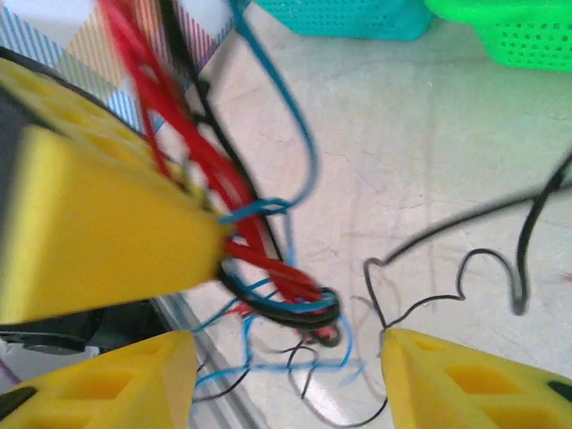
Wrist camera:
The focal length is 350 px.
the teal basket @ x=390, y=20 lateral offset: right 0.10 m
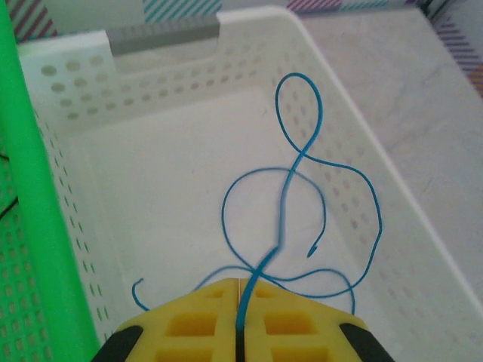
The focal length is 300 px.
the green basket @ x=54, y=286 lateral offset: left 0.08 m
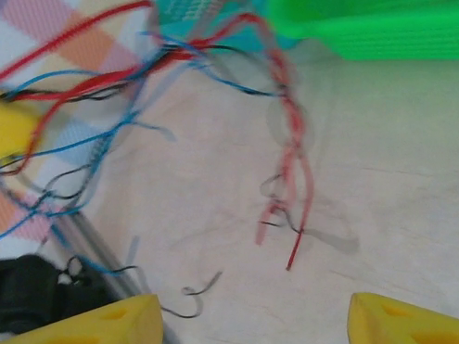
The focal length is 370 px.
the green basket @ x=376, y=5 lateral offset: right 0.14 m
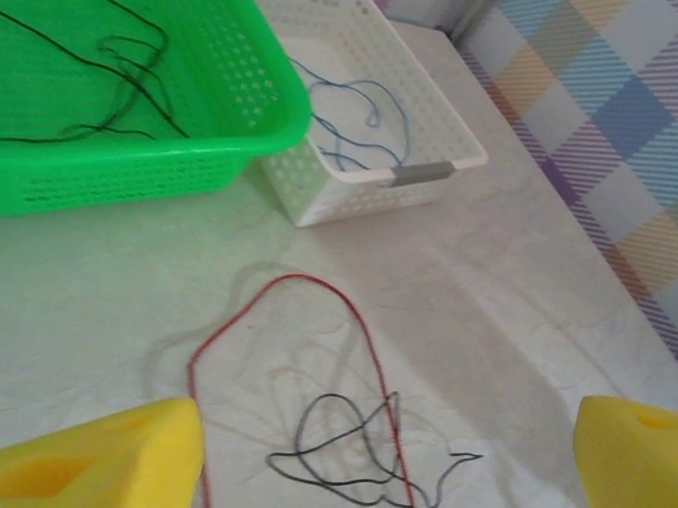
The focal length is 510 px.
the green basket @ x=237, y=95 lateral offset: left 0.13 m
